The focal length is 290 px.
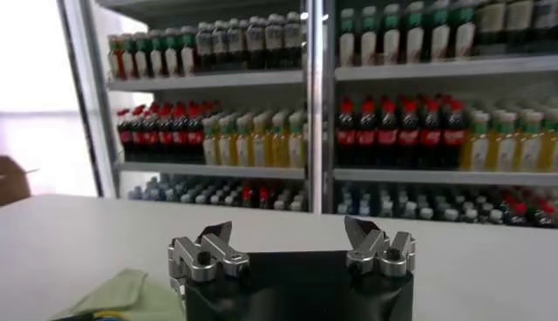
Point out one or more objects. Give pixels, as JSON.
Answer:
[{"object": "shelves", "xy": [305, 113]}, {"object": "green polo shirt", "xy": [123, 297]}]

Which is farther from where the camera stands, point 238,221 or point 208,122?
point 208,122

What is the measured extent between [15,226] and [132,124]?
73.9 cm

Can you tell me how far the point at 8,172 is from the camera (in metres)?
2.313

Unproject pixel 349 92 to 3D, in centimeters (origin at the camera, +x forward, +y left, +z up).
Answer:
(127.8, -29.7, 31.8)

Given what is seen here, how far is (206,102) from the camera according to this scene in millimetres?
1377

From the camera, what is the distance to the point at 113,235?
1.733 feet

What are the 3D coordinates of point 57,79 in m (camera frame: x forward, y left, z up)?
(2.084, 1.632, 0.612)

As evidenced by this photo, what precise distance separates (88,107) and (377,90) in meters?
1.989

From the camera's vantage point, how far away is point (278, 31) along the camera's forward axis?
1.052 m

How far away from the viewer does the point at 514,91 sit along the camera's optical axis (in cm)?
115.4

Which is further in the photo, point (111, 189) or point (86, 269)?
point (111, 189)

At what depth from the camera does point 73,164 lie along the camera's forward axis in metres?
2.252

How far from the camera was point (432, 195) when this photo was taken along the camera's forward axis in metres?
1.150

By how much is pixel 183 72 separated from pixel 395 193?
3.273 feet

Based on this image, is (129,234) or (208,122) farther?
(208,122)

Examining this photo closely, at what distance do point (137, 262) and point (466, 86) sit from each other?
1314 millimetres

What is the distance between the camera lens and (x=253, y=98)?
4.572 feet
